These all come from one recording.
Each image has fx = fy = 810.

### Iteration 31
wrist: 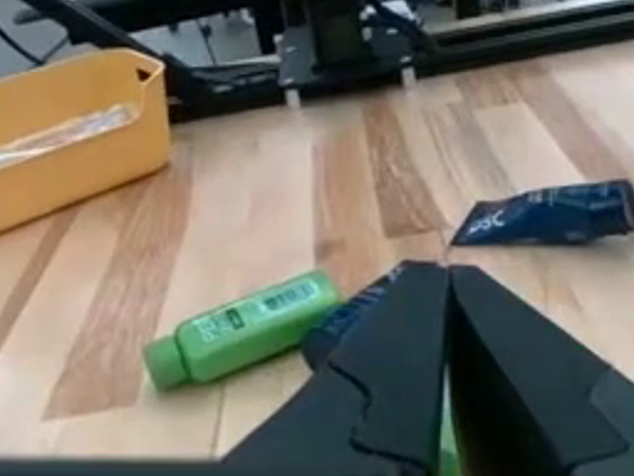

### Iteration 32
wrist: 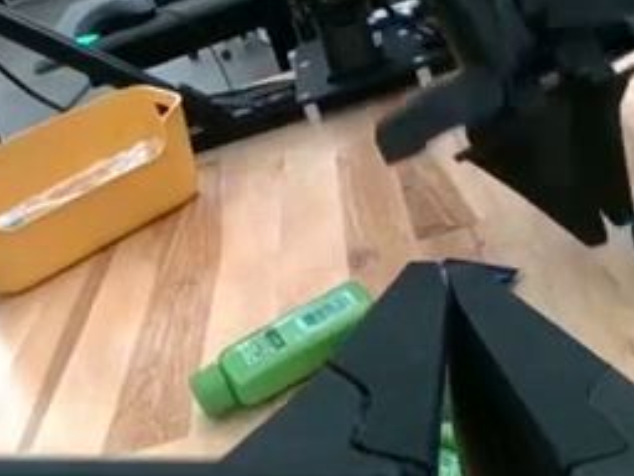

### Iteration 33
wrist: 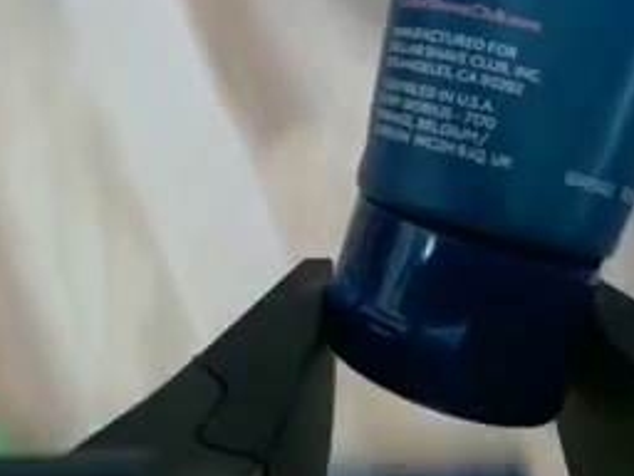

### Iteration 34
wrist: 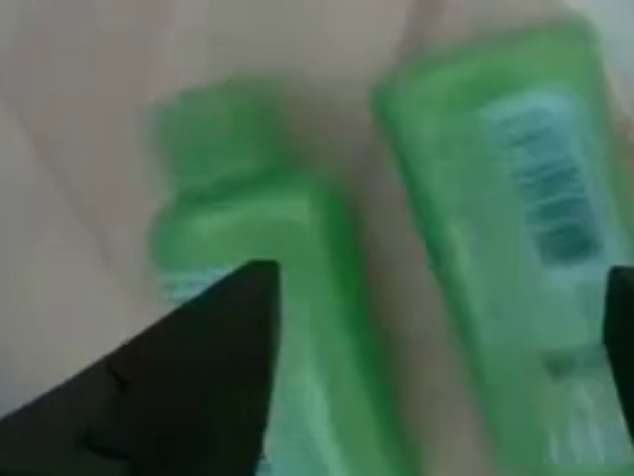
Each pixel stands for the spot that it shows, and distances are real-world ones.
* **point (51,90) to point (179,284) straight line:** 55 mm.
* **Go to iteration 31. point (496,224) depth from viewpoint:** 457 mm.
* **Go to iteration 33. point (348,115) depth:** 314 mm.
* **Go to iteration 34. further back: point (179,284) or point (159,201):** Point (159,201).
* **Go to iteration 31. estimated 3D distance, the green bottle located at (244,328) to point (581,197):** 194 mm.
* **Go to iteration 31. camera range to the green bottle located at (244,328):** 395 mm.
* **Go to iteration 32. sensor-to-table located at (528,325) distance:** 83 mm.
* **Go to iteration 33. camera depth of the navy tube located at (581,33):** 76 mm.
